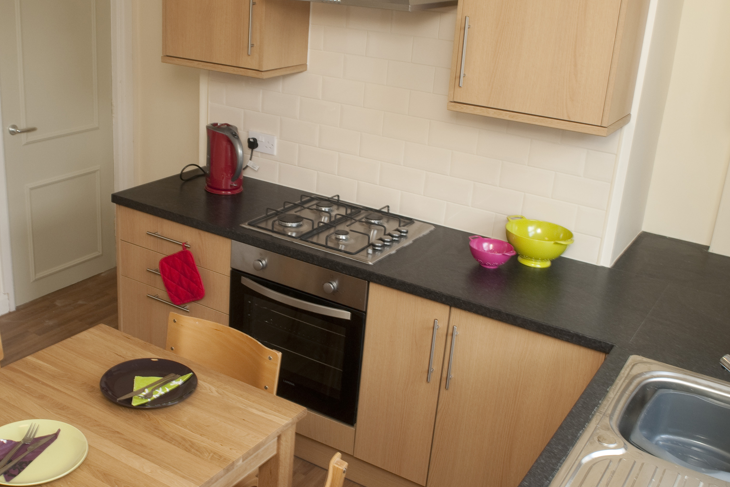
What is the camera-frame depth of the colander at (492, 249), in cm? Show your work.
Edge pixels: (468, 244), (516, 253)
True size across the line of sight ≈ 17.0 cm
Apparent size = sqrt((516 - 468)^2 + (253 - 244)^2) = 49 px
Focal length ≈ 810 px
Distance from the camera = focal length * true size / apparent size = 810 * 17.0 / 49 = 281.0 cm
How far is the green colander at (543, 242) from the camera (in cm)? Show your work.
Edge pixels: (507, 239), (573, 240)
True size across the line of sight ≈ 23.4 cm
Apparent size = sqrt((573 - 507)^2 + (240 - 239)^2) = 66 px
Distance from the camera = focal length * true size / apparent size = 810 * 23.4 / 66 = 287.2 cm
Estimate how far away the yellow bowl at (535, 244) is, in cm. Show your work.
Edge pixels: (506, 237), (573, 237)
True size across the line of sight ≈ 23.6 cm
Apparent size = 573 - 506 = 67 px
Distance from the camera = focal length * true size / apparent size = 810 * 23.6 / 67 = 285.3 cm
